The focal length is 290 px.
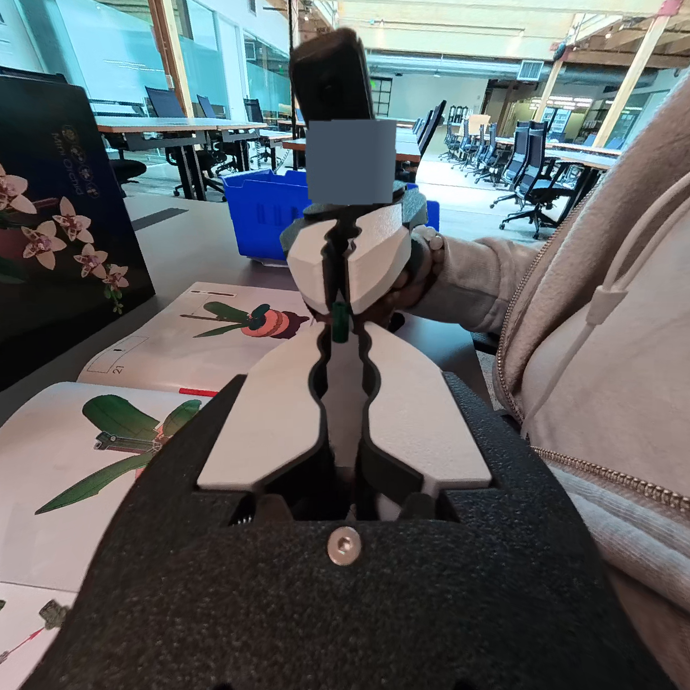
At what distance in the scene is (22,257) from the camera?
217 mm

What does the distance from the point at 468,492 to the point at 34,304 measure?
12.86 inches

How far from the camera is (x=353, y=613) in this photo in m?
0.042

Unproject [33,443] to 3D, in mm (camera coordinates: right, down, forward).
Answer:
(-196, 62, 183)

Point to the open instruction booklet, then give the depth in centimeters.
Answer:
[208, 336], 29.4 centimeters

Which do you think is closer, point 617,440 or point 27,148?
point 617,440

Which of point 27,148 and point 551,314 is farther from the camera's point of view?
point 27,148

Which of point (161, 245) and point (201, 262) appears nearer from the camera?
point (201, 262)

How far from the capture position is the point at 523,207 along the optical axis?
392.4cm

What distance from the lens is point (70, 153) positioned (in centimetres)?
23.5

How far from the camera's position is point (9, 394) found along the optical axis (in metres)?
0.219

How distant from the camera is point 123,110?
408.7 cm

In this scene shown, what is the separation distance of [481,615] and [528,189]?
393.0 centimetres

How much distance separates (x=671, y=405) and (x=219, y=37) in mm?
7245

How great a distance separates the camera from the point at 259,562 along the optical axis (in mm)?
48

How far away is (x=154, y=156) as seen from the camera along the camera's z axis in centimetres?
420.6

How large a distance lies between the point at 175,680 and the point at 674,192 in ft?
0.750

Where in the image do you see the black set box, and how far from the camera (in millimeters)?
(56, 224), 234 millimeters

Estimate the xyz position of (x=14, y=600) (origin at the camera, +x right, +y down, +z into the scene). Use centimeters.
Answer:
(-14.8, 11.4, 12.9)
